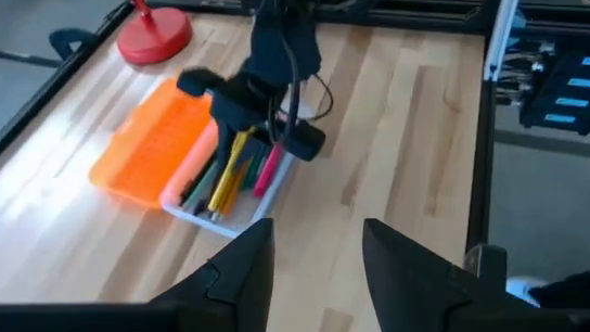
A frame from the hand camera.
* **front-most of pixel <220, 221>, pixel <403, 291>:** pixel <403, 291>
* **distance from camera to pixel <354, 174> (meters):** 0.48
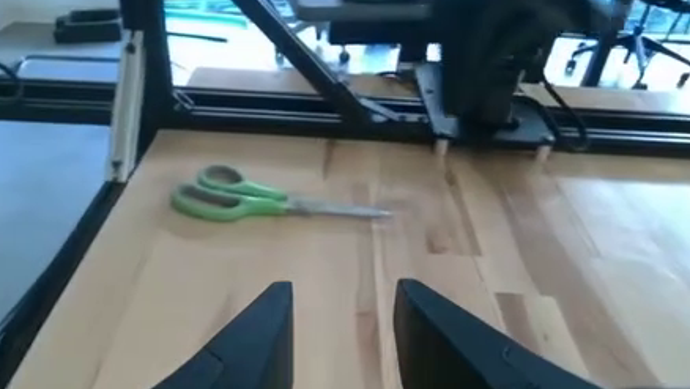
* **front-most of pixel <293, 197>, pixel <364, 40>:** pixel <293, 197>
* **distance from camera to pixel <404, 307> (meters):** 0.09
